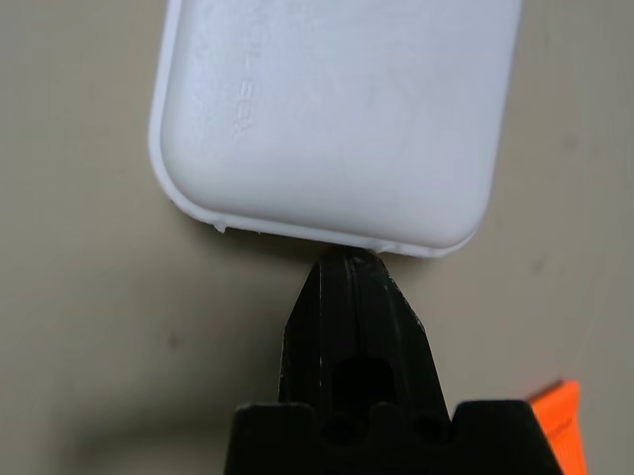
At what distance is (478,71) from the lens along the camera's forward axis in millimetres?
106

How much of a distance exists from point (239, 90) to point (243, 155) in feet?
0.049

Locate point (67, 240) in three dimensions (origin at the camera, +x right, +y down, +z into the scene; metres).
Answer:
(-0.062, 0.002, 0.100)

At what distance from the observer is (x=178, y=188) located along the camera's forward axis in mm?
92

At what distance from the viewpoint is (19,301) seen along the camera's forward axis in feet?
0.312

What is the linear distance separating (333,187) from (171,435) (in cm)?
7.9

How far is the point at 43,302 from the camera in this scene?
0.317 feet

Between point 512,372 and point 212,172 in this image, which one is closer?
point 212,172

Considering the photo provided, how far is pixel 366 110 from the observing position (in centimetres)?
9.5

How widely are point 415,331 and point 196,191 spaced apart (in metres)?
0.057

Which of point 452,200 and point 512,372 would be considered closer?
point 452,200

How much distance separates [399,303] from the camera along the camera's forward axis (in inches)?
3.44

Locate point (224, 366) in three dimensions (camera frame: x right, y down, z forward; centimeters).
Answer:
(-2.4, 3.7, 11.0)

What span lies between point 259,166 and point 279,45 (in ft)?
0.094

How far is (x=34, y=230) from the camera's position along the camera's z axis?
3.83 inches

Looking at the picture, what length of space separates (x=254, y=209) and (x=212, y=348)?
4.4 centimetres

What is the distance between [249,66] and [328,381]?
7.0cm

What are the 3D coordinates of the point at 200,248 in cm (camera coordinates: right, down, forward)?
(-3.1, 0.4, 11.0)

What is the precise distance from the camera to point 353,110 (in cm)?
9.4

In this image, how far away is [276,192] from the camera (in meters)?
0.091
